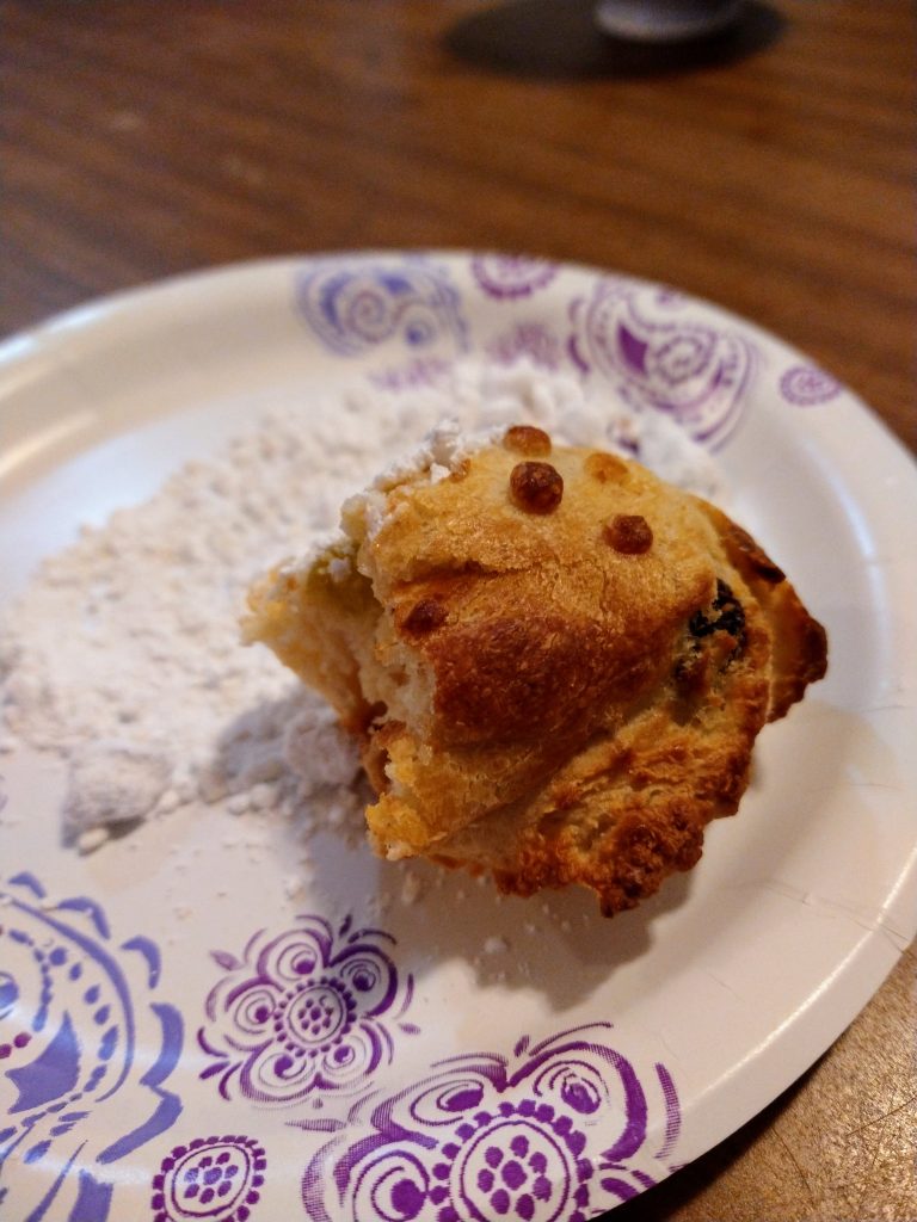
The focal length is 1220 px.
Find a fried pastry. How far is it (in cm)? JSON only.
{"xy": [543, 665], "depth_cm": 14.9}
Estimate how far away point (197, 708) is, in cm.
19.7
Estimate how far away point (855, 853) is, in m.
0.159
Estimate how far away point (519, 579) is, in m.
0.154
